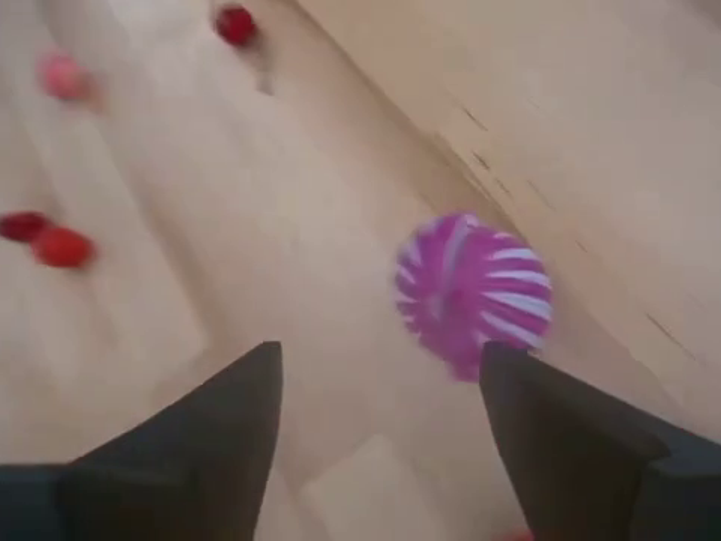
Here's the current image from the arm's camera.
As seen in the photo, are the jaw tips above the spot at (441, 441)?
Yes.
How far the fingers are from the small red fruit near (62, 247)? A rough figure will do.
23 centimeters.
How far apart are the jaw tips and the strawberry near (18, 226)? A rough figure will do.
27 centimeters.
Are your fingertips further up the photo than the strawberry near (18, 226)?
No.
